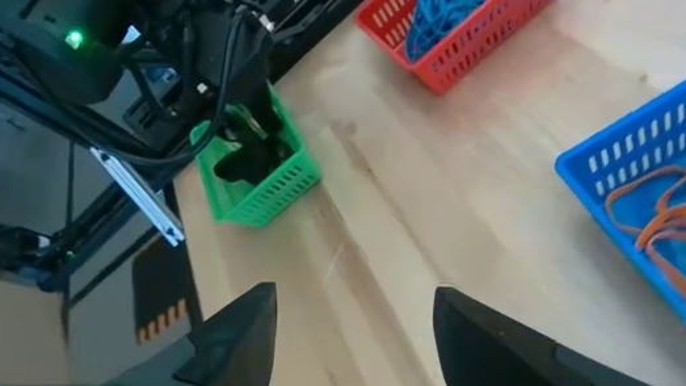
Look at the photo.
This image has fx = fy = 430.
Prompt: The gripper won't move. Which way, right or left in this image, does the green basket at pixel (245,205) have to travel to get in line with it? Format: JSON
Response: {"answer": "right"}

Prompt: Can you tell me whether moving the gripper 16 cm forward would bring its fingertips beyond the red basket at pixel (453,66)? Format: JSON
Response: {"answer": false}

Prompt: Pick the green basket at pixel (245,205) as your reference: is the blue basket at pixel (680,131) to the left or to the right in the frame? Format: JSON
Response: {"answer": "right"}

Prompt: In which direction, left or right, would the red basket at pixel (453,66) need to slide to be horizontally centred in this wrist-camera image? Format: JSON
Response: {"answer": "left"}

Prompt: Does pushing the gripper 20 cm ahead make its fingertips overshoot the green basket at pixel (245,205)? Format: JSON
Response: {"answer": false}

